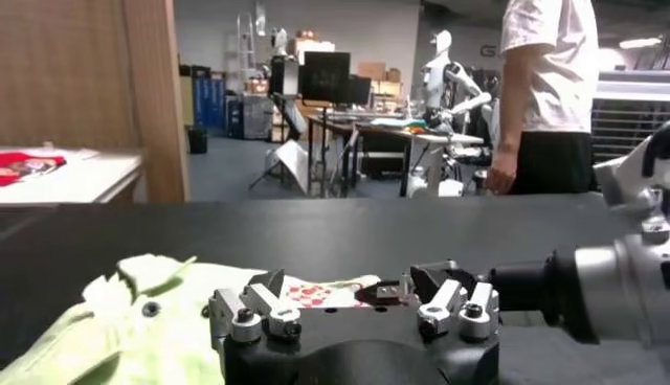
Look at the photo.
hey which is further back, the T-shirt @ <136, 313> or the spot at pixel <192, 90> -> the spot at pixel <192, 90>
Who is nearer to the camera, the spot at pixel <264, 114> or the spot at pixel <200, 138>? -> the spot at pixel <200, 138>
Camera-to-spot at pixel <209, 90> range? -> 729 centimetres
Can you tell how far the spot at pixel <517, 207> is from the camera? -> 73 centimetres
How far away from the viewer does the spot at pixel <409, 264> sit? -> 47 centimetres
